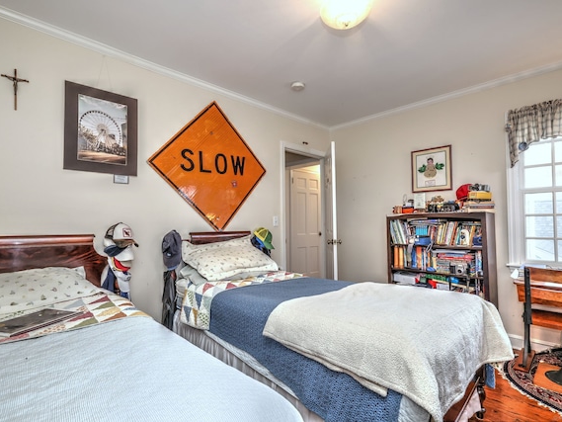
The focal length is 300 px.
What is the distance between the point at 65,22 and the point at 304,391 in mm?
2793

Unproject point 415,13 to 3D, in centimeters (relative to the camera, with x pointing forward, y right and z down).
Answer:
(197, 91, -133)

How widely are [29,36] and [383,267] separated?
396 cm

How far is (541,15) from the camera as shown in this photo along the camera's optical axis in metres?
1.97

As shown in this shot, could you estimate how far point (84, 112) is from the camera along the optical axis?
2282mm

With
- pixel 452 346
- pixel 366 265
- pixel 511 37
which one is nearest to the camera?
pixel 452 346

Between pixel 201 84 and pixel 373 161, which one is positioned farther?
pixel 373 161

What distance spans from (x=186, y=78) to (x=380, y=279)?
10.5ft

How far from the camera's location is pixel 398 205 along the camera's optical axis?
3620mm

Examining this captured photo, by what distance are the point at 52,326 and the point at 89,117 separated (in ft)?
5.40

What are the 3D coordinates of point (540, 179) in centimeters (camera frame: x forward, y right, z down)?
(278, 251, -30)

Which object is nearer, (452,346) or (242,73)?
(452,346)

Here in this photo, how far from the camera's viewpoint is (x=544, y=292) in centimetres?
213

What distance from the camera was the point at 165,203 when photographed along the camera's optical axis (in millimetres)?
2712

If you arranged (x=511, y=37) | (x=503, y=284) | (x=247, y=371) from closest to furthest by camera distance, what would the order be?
(x=247, y=371) < (x=511, y=37) < (x=503, y=284)

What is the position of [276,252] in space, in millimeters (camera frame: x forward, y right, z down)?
(3591, -55, 504)

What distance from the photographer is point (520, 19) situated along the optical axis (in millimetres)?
2010

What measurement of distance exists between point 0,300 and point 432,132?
12.9 feet

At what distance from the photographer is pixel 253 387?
837 millimetres

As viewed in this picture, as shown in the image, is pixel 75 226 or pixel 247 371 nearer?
pixel 247 371

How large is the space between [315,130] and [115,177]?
271cm

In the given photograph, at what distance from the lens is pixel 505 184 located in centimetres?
289

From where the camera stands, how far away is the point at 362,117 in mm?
3973
